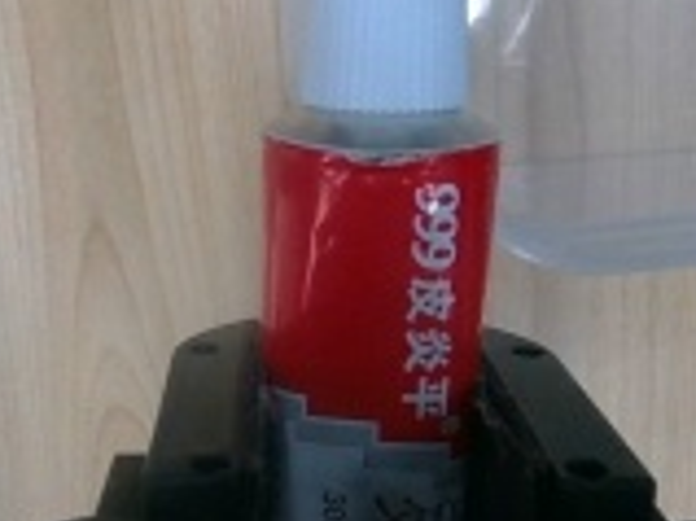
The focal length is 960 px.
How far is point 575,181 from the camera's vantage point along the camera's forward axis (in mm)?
261

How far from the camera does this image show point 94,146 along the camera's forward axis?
225 millimetres

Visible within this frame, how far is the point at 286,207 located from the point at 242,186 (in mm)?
151

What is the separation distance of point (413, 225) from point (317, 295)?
0.01 metres

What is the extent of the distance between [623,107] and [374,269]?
0.19 metres

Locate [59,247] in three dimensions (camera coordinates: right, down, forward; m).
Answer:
(-0.070, -0.003, 0.226)

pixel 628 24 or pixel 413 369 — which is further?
pixel 628 24

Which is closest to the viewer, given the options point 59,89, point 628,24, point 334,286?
point 334,286

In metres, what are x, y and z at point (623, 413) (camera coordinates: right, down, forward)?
(0.079, 0.045, 0.278)

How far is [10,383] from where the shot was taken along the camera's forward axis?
0.23 meters

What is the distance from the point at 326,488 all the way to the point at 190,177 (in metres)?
0.15

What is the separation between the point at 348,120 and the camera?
8.8 cm

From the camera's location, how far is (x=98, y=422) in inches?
9.26

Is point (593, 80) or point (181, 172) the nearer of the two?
point (181, 172)

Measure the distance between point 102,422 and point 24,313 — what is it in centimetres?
3.4

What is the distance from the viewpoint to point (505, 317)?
0.26m

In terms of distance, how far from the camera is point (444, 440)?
0.09 metres

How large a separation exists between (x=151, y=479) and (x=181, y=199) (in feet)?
0.54

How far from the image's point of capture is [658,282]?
0.27 metres

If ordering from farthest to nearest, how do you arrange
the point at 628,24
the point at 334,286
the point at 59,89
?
1. the point at 628,24
2. the point at 59,89
3. the point at 334,286

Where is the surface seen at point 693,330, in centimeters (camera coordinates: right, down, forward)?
(9.8, 2.1, 28.0)

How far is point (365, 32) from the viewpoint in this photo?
0.285ft

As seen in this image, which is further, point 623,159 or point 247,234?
point 623,159
